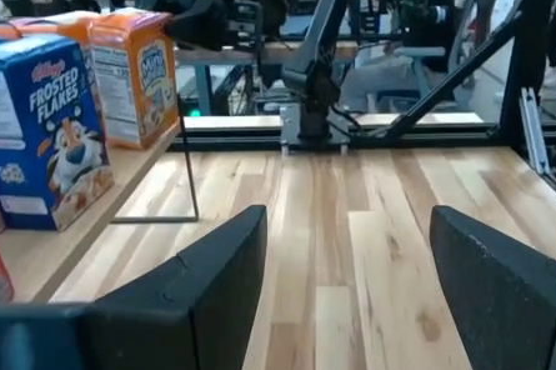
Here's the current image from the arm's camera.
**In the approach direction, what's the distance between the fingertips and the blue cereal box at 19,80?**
14.7 centimeters.

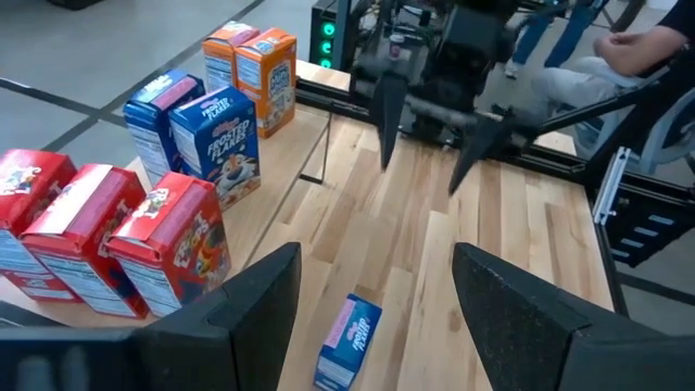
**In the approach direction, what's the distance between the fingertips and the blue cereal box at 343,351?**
17.5 centimeters.

